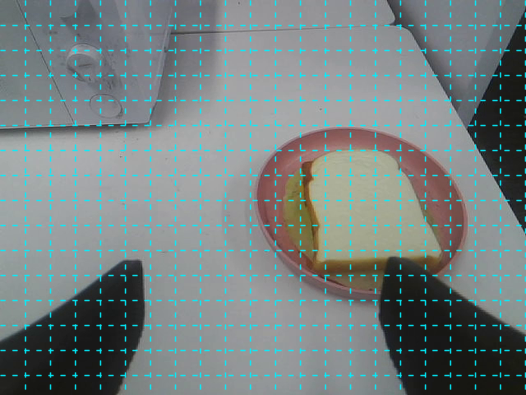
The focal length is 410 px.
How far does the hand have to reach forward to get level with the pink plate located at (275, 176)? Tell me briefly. 12.6 inches more.
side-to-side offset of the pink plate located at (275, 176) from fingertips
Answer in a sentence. It's 0.8 inches right.
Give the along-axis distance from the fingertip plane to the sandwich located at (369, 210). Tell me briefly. Roughly 9.5 inches ahead of the tips.
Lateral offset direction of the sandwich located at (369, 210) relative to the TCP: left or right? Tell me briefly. Right, judging by the image.
